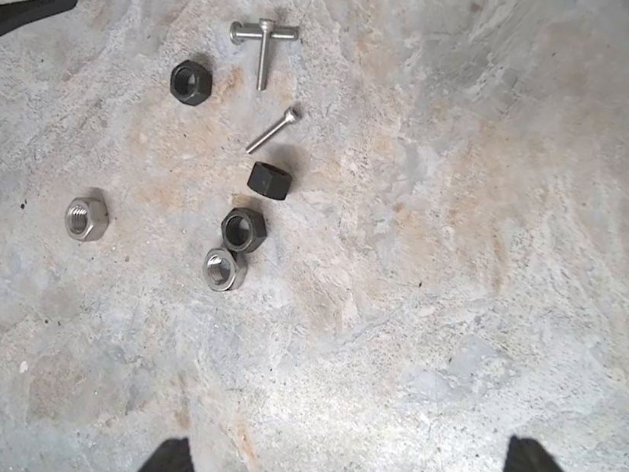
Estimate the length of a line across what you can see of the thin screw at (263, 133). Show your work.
Real span: about 3.6 cm
Edge pixels: (246, 147), (297, 110)
Span in pixels = sqrt((297 - 246)^2 + (147 - 110)^2) = 63 px
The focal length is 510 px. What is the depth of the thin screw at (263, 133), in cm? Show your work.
Distance from the camera = focal length * real span / span in pixels = 510 * 3.6 / 63 = 29.1 cm
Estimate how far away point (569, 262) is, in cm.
21.7
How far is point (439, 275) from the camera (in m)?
0.239
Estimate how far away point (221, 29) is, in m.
0.294
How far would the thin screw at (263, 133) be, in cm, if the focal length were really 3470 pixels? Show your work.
Distance from the camera = focal length * real span / span in pixels = 3470 * 3.6 / 63 = 198.3 cm
